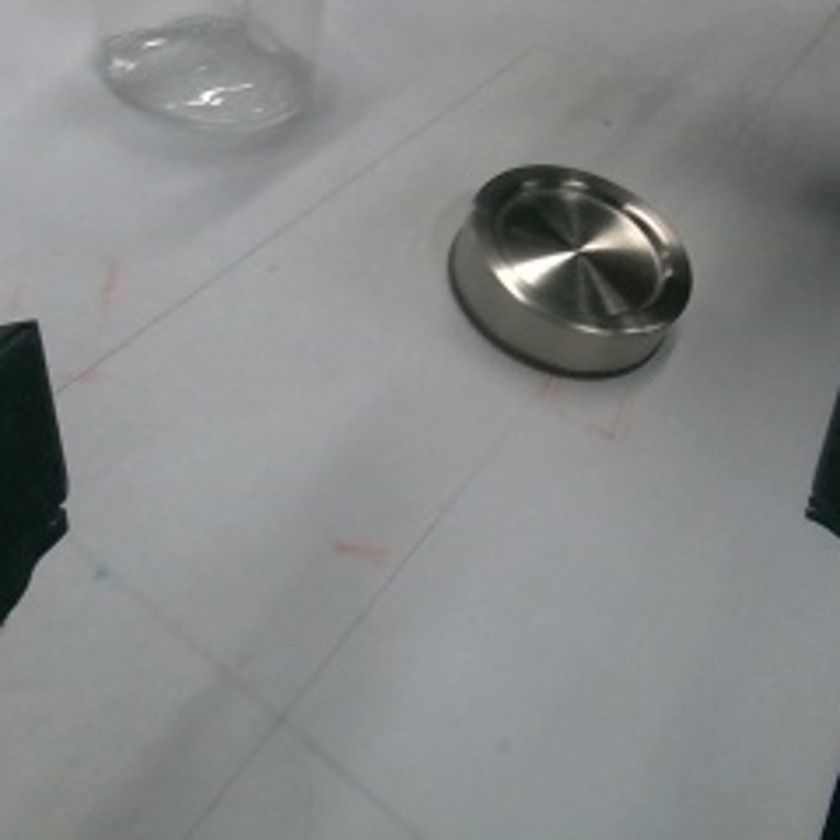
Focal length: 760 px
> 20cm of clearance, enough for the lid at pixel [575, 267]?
Yes
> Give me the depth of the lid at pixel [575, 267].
22.6cm from the camera.
